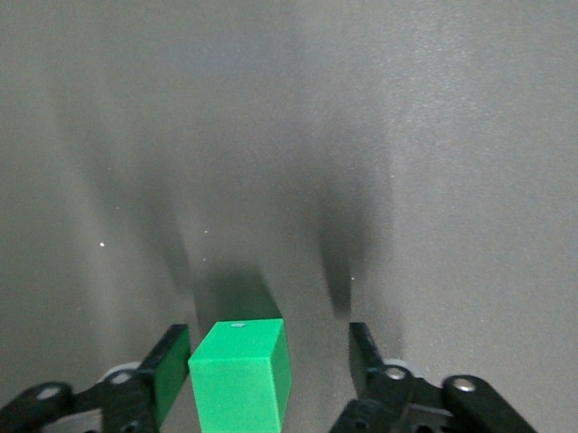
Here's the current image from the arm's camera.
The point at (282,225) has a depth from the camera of 154 mm.
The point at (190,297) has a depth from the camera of 166 mm.
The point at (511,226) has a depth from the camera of 142 mm.
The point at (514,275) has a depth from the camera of 145 mm.
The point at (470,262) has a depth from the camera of 147 mm.
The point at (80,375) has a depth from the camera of 181 mm.
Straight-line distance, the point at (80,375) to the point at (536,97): 245 mm.
